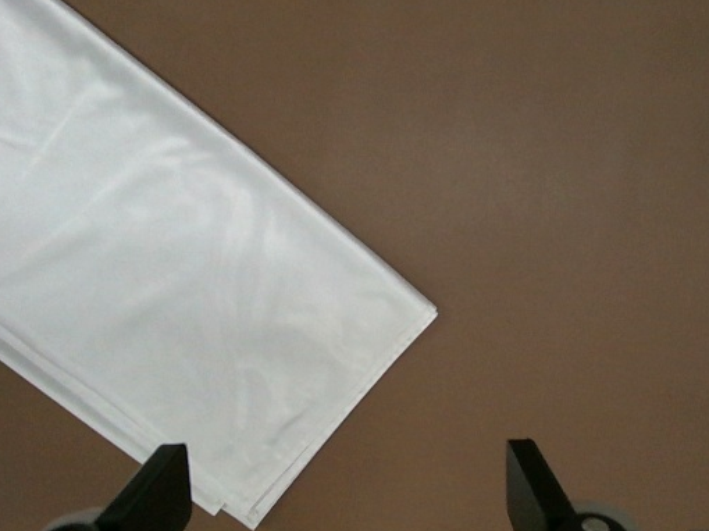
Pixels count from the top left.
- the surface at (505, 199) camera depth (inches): 24
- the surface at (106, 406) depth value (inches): 25
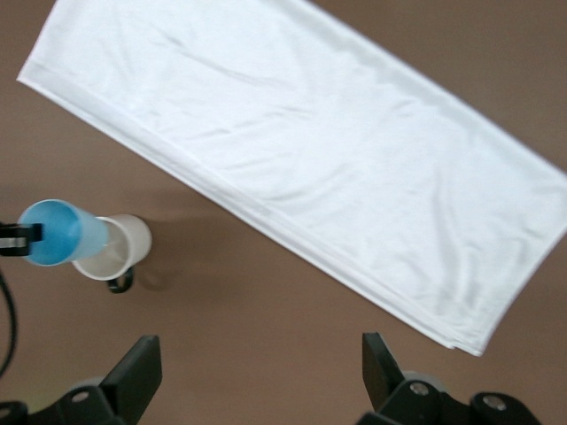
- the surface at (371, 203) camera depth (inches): 23
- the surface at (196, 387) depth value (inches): 24
